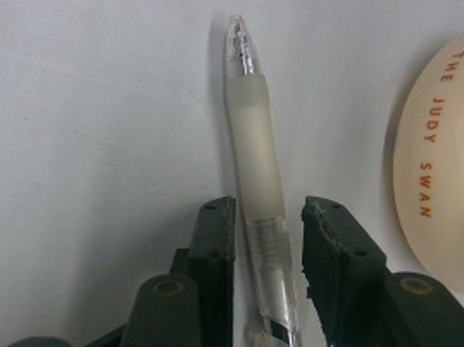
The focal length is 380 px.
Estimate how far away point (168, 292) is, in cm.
6.5
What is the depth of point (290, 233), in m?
0.12
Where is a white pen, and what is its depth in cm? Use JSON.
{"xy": [247, 94], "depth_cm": 10.0}
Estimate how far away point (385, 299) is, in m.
0.07
